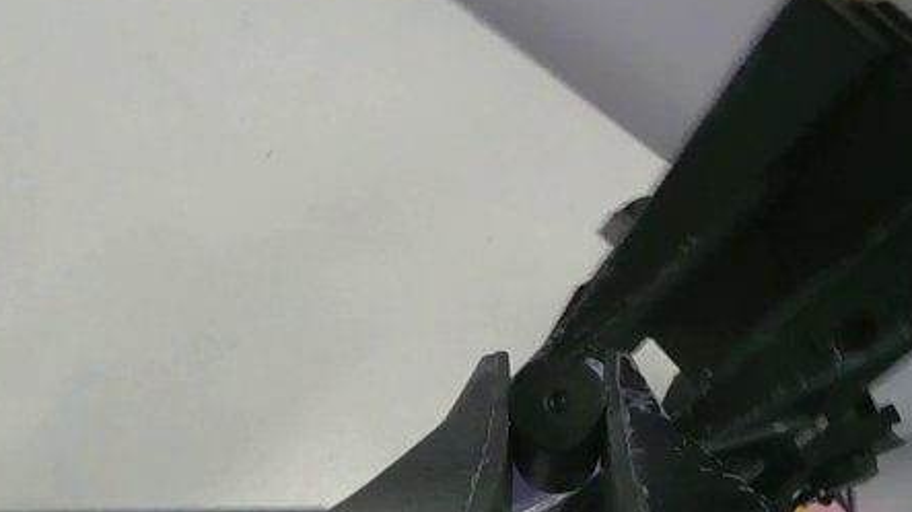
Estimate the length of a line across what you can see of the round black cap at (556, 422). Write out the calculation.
Actual span ≈ 2.1 cm
Edge pixels: (556, 362), (556, 492)
Span in pixels = 492 - 362 = 130 px
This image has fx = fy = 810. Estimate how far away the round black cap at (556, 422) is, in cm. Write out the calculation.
Depth = focal length * actual span / span in pixels = 810 * 2.1 / 130 = 13.1 cm
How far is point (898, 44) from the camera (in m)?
0.151
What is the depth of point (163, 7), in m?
0.608
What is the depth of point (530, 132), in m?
0.716
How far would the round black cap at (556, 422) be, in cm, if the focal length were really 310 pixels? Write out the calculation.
Depth = focal length * actual span / span in pixels = 310 * 2.1 / 130 = 5.0 cm
